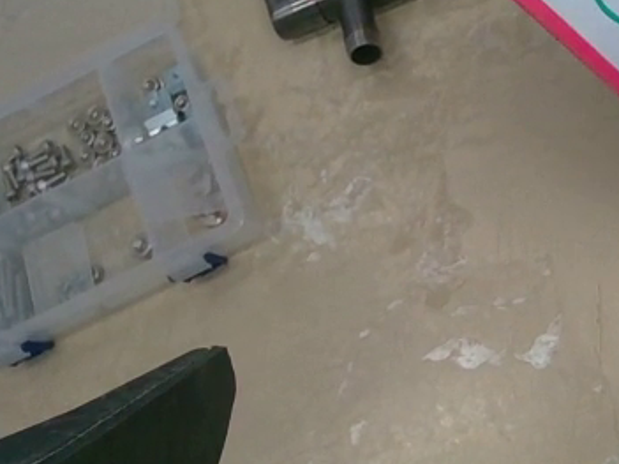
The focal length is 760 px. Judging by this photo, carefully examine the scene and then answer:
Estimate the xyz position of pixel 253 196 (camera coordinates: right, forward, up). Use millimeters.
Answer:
(-30, 458, 20)

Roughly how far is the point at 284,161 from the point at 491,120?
12.2cm

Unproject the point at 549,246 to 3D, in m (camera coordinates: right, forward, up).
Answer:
(0.124, 0.381, -0.007)

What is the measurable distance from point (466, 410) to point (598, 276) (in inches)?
3.82

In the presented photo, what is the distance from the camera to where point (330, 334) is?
42.1 centimetres

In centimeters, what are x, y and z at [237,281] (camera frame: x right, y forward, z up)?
(-3.8, 44.9, -2.8)

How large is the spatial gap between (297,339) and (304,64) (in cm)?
16.1

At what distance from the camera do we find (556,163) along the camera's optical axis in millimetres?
388

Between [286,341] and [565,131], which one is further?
[286,341]

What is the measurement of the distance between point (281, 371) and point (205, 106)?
0.498 ft

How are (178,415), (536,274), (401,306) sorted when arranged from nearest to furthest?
(178,415) → (536,274) → (401,306)

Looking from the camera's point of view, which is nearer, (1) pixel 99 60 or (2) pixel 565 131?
(2) pixel 565 131

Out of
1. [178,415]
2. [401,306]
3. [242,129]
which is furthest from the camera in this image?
[242,129]

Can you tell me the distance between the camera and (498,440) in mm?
372

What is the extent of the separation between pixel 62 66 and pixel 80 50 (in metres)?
0.015

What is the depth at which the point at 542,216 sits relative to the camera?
1.266ft

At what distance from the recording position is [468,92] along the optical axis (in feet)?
1.367

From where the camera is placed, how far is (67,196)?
1.551ft

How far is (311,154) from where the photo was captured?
1.468 feet

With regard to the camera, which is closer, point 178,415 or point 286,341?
point 178,415

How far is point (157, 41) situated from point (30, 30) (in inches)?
4.79

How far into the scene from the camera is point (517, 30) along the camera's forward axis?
412 millimetres

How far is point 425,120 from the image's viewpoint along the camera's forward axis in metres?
0.423
